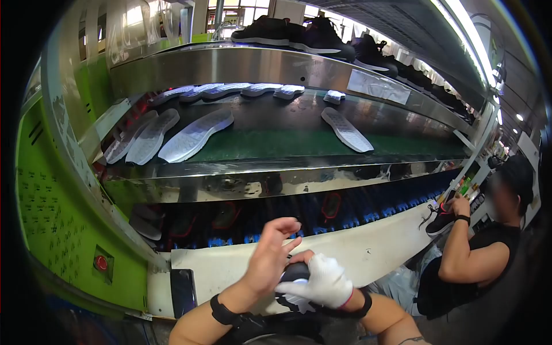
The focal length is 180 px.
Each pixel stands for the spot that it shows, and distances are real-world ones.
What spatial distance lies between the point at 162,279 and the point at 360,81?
0.824m

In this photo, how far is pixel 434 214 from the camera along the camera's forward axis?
0.656 m

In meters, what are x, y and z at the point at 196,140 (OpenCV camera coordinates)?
(-0.236, -0.079, 0.422)

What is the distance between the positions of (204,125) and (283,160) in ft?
0.877

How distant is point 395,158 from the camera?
0.515m

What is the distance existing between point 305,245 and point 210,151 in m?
0.443

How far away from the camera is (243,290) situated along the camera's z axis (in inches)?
8.69

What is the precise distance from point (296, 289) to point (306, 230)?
0.452 meters

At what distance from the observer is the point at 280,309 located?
393 millimetres

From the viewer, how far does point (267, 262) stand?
22.6cm

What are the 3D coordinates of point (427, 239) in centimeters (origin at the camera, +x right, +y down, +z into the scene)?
(76.5, 37.5, 66.6)

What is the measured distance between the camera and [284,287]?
25.4 cm

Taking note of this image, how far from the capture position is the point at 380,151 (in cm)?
54.8

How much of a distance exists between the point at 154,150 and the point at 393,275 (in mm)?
1084

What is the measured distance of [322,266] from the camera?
0.255m

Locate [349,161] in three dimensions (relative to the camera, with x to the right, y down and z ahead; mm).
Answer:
(169, -24, 446)

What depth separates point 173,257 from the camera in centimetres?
44.9
